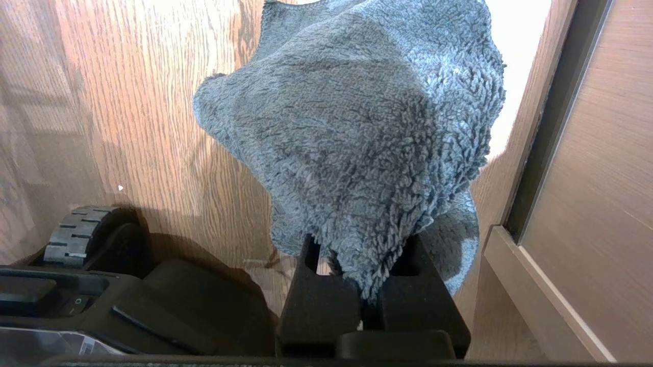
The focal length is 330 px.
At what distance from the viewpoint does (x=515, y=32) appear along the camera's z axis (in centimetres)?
40.6

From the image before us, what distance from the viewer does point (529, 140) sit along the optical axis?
0.456 meters

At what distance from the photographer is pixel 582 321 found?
0.329 m

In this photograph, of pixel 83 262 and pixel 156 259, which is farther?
pixel 156 259

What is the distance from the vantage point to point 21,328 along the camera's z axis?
0.290 m

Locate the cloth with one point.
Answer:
[356,127]

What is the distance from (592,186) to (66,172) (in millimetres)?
690

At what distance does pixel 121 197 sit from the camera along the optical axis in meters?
0.510

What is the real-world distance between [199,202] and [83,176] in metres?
0.176

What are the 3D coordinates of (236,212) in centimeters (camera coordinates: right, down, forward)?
(-13.7, 5.2, 51.8)

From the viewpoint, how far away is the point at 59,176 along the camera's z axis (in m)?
0.497

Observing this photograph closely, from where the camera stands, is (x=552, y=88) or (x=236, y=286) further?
(x=236, y=286)

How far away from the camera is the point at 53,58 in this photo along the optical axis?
1.396 feet

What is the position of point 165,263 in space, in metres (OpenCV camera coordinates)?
(-0.237, 0.126, 0.489)

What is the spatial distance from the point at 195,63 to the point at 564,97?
1.508ft

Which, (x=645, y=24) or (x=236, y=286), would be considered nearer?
(x=645, y=24)

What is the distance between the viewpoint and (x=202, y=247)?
54.8 centimetres

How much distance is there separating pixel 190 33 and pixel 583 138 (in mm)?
477
